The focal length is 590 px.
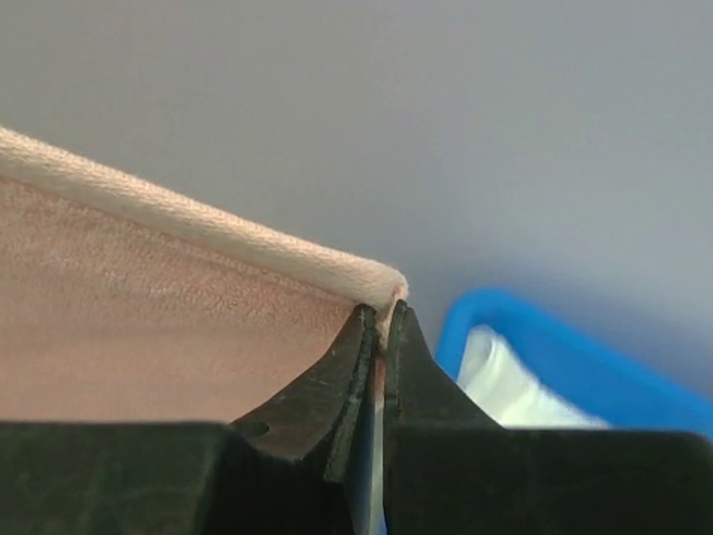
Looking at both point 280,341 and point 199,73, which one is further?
point 199,73

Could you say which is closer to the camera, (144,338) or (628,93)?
(144,338)

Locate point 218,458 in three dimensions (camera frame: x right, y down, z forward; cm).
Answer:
(-0.8, 1.1, 3.4)

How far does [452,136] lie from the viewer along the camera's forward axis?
31.3 centimetres

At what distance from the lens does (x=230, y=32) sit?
0.29m

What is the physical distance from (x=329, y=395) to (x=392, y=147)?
0.25 m

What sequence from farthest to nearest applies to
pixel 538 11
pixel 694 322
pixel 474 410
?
pixel 694 322 → pixel 538 11 → pixel 474 410

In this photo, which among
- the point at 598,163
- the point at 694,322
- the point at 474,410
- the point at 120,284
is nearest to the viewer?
the point at 474,410

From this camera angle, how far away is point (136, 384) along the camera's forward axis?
0.16 m

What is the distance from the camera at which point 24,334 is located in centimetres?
15.7

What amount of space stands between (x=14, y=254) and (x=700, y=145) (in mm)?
298

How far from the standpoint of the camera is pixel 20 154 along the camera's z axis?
0.13m

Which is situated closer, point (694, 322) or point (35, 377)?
point (35, 377)

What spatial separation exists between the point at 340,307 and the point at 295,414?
6.8 cm

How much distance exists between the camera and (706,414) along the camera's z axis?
0.43 m

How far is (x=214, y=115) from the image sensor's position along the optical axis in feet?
1.10

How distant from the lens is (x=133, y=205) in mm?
137

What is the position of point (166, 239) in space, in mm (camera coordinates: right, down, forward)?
(-44, -7, 141)

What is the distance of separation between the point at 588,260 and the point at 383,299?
0.881ft

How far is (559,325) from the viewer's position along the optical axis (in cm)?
40.8

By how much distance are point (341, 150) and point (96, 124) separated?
5.87 inches

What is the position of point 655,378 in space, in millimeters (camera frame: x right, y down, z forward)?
(223, 83, 422)

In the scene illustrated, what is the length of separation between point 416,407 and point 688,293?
1.196 feet
